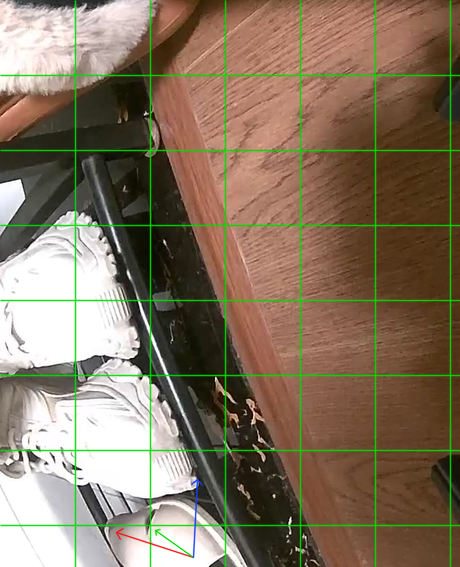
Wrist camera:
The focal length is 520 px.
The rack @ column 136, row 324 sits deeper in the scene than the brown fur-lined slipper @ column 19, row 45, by 99 millimeters.
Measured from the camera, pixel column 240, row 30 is 269 millimeters away.
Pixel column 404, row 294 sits 241 millimeters from the camera.
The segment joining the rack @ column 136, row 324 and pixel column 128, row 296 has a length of 18 millimeters.
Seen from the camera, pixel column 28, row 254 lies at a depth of 336 millimeters.
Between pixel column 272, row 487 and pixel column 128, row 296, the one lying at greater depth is pixel column 272, row 487.
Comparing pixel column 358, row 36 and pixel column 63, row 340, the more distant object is pixel column 63, row 340.
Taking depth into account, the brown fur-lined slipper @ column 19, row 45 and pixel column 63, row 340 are 177 millimeters apart.
